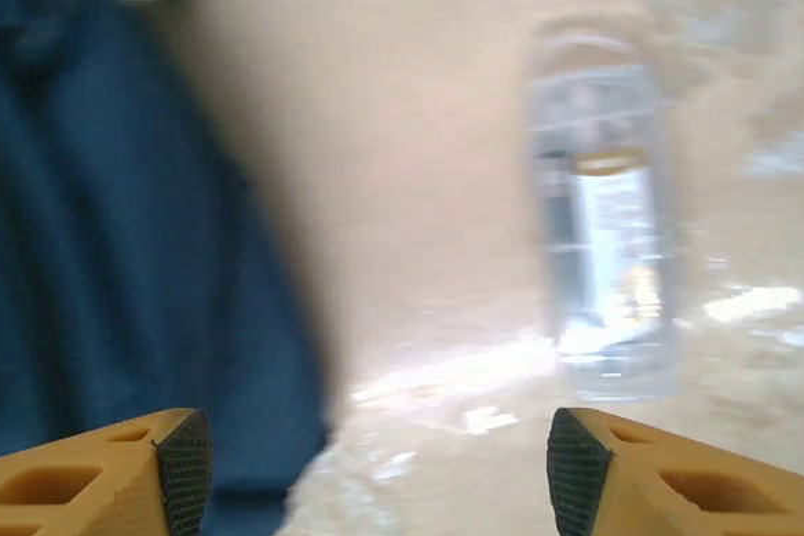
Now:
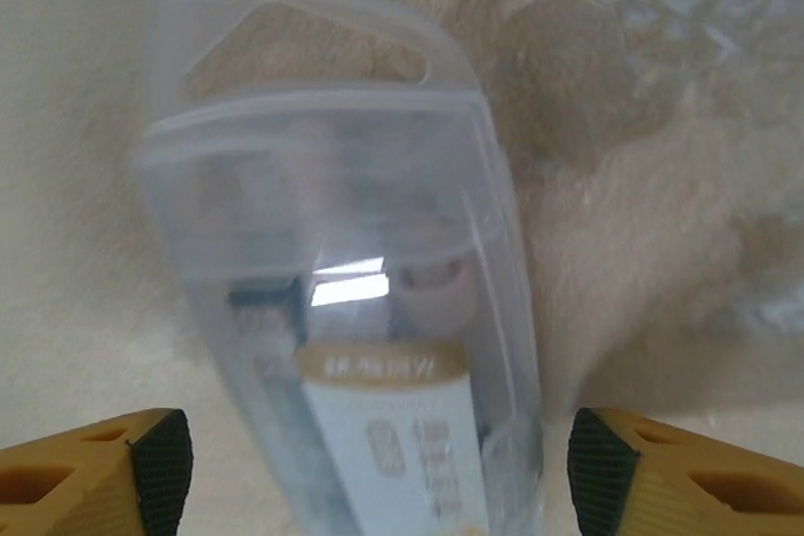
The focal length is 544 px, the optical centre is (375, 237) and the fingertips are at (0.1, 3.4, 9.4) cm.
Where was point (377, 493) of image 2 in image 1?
[598, 238]
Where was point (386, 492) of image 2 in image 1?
[602, 238]
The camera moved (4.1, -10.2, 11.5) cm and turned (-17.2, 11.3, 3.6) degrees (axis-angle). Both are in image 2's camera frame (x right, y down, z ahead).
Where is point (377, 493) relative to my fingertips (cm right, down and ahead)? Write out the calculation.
In image 1: (598, 238)
Lens distortion: small
Corrected for the turn = (598, 238) rotated by (17.2, -11.3, -3.6) degrees = (482, 63)
Disparity in y = 63 - 493 = -430 px
Pixels from centre = 63 - 237 = -174 px
Depth = (focal length * move down - pixels from centre * move ahead) / disparity = (544 * (-10.2) - (-174) * 11.5) / (-430) = (-5548.8 - (-2001)) / (-430) = -3547.8 / (-430) = 8.3 cm
Right of the camera = (x - centre x) * depth / focal length = (377 - 375) * 8.3 / 544 = 0.0 cm
Down from the camera = (y - centre y) * depth / focal length = (493 - 237) * 8.3 / 544 = 3.9 cm
Offset = (right, down, depth) - fingertips = (0.0, 3.9, 8.3) - (0.1, 3.4, 9.4) = (-0.1, 0.5, -1.1) cm
If I closed now, would that point be between the fingertips? yes
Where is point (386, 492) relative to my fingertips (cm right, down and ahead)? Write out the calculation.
In image 1: (602, 238)
Lens distortion: small
Corrected for the turn = (602, 238) rotated by (17.2, -11.3, -3.6) degrees = (486, 63)
Disparity in y = 63 - 492 = -429 px
Pixels from centre = 63 - 237 = -174 px
Depth = (focal length * move down - pixels from centre * move ahead) / disparity = (544 * (-10.2) - (-174) * 11.5) / (-429) = (-5548.8 - (-2001)) / (-429) = -3547.8 / (-429) = 8.3 cm
Right of the camera = (x - centre x) * depth / focal length = (386 - 375) * 8.3 / 544 = 0.2 cm
Down from the camera = (y - centre y) * depth / focal length = (492 - 237) * 8.3 / 544 = 3.9 cm
Offset = (right, down, depth) - fingertips = (0.2, 3.9, 8.3) - (0.1, 3.4, 9.4) = (0.1, 0.5, -1.1) cm
If I closed now, would that point be between the fingertips? yes
